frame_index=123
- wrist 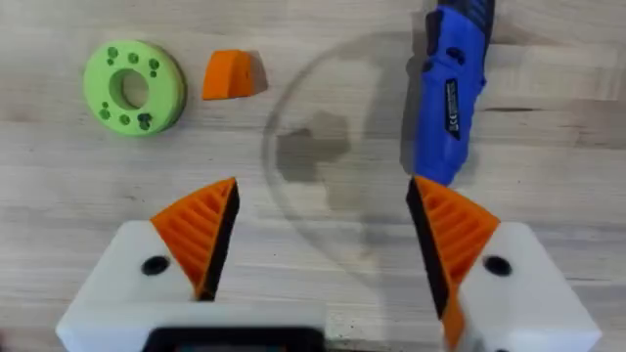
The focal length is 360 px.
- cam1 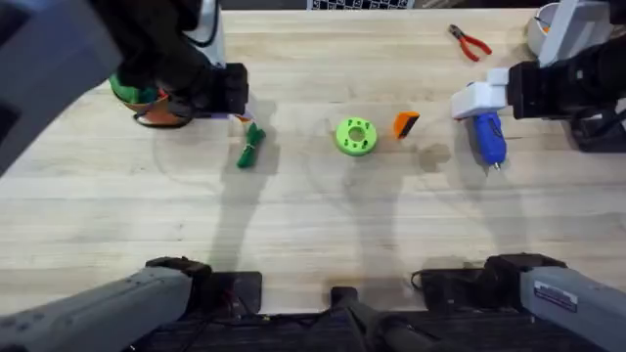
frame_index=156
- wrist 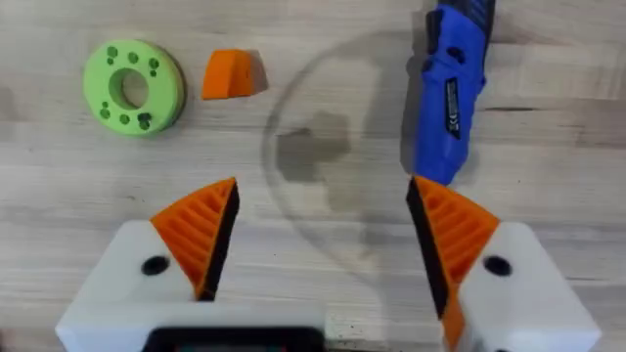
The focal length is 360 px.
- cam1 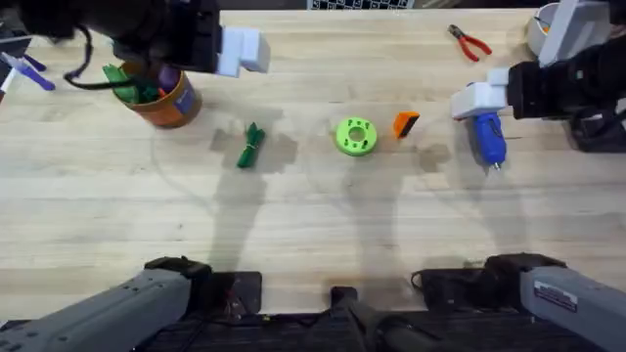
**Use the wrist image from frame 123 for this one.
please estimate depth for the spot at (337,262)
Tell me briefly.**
Roughly 383 mm.

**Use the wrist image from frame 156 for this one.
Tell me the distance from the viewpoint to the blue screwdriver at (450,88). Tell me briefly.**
I'd estimate 295 mm.

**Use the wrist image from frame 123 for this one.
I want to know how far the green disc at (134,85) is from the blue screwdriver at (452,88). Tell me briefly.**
Around 294 mm, point to point.

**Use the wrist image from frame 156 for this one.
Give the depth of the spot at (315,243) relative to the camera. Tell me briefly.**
Maybe 379 mm.

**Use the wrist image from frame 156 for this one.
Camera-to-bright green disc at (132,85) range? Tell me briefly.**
Roughly 348 mm from the viewpoint.

